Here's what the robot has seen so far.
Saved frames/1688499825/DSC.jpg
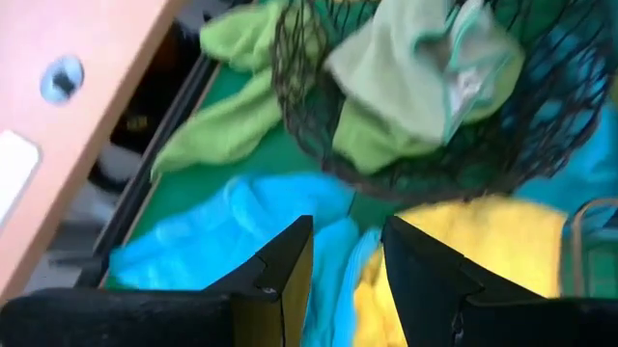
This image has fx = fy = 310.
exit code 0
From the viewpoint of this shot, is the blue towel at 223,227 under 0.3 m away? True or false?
False
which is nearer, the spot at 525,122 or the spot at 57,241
The spot at 525,122
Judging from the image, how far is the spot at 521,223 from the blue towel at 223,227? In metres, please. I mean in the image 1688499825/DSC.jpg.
About 0.324 m
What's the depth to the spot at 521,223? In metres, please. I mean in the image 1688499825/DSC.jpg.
About 0.274 m
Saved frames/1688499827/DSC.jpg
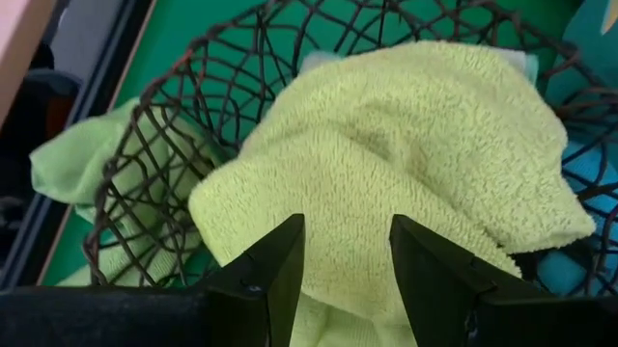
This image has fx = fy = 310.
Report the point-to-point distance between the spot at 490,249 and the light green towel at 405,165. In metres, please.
About 0.052 m
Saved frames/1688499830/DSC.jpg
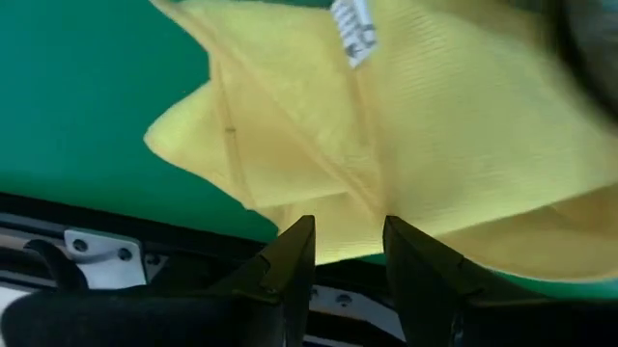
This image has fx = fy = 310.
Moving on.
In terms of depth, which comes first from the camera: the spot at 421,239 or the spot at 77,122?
The spot at 421,239
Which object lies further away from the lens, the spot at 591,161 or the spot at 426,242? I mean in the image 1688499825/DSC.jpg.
The spot at 591,161
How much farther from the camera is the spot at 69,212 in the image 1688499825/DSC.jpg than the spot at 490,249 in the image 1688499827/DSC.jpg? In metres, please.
0.318 m
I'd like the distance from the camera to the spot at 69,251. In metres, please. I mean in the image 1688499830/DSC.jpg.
About 0.201 m
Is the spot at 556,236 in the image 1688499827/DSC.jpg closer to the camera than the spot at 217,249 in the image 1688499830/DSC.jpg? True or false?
True
